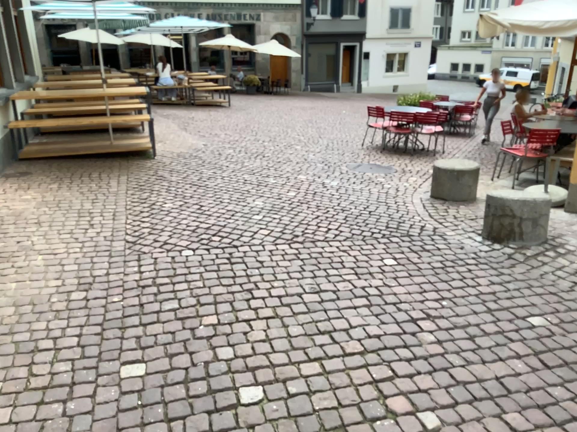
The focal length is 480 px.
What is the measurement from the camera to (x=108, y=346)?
96.2 inches

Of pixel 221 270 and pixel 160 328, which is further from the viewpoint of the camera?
pixel 221 270

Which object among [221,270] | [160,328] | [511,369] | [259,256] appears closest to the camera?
[511,369]

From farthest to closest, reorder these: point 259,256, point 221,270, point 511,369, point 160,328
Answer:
point 259,256
point 221,270
point 160,328
point 511,369

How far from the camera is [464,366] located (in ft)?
7.61

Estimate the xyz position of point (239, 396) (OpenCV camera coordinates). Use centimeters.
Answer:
(-20, 79, 210)

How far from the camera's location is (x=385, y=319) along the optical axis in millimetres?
2734

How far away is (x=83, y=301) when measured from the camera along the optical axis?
2.88 m

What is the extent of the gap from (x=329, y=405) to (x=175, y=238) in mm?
2216

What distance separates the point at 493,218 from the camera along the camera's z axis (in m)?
3.97

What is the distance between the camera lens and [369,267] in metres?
3.44

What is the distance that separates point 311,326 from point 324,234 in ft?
5.05

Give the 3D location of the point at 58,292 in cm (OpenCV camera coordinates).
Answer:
(-141, 48, 298)

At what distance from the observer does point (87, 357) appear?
2.35 m

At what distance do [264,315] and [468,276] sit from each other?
1.54 m

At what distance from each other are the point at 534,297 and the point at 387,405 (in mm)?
1519

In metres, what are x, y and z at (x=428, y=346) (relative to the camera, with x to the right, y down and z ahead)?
(0.75, 0.68, 2.48)

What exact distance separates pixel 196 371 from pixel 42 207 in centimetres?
308

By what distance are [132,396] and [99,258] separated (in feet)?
5.29

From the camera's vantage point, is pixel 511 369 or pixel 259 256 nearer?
pixel 511 369

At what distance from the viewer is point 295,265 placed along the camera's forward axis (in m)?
3.43

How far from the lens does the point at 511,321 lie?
2727 millimetres
